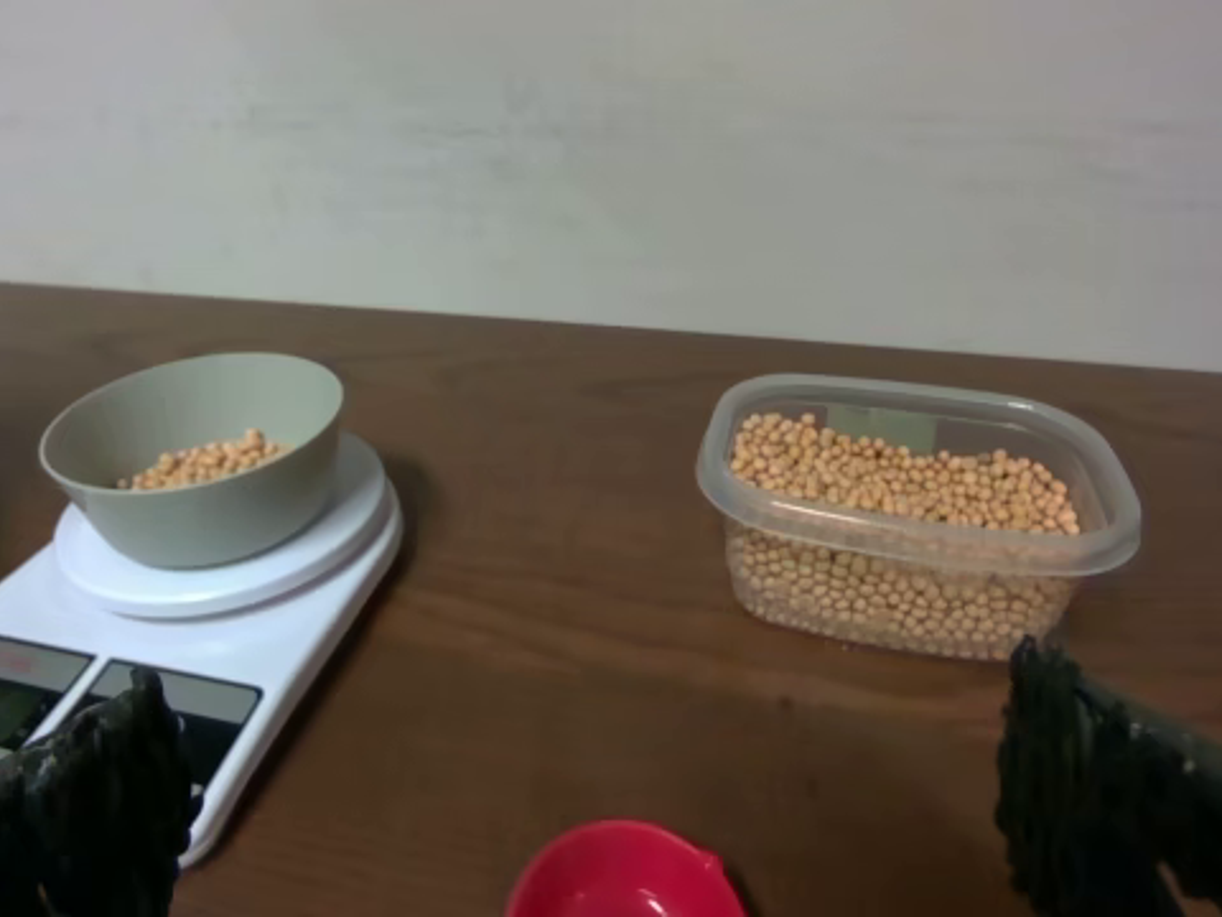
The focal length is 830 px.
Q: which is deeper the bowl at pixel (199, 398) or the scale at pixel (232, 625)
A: The bowl, by depth.
